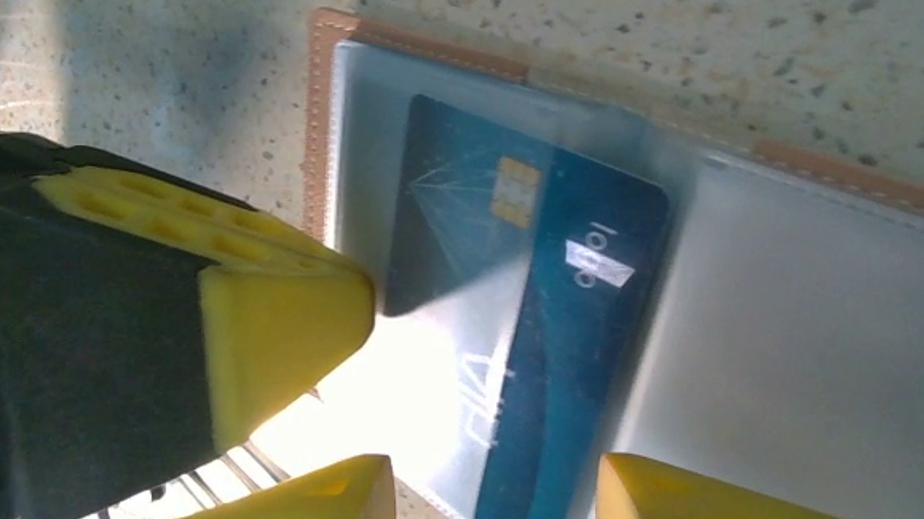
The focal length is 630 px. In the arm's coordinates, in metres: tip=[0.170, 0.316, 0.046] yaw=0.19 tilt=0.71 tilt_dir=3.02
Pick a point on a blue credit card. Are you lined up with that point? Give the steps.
Blue credit card: pixel (492, 195)
Going straight down, the gripper lands at: (583, 418)
Error right in the picture ≈ -0.019 m
Error up in the picture ≈ 0.039 m
Picture right, in the arm's axes = (cos(yaw), sin(yaw)) = (cos(0.19), sin(0.19)) = (0.982, 0.189)
Picture up, in the arm's axes = (-sin(yaw), cos(yaw)) = (-0.189, 0.982)
Move = error right × picture right + error up × picture up = -0.019 × (0.982, 0.189) + 0.039 × (-0.189, 0.982) = (-0.026, 0.035) m
New position = tip + move = (0.170, 0.316) + (-0.026, 0.035) = (0.144, 0.351) m
Length of the move = √((-0.026)² + 0.035²) = 0.044 m
Lined up (within 0.02 m)? 0.044 ≥ 0.02, so no
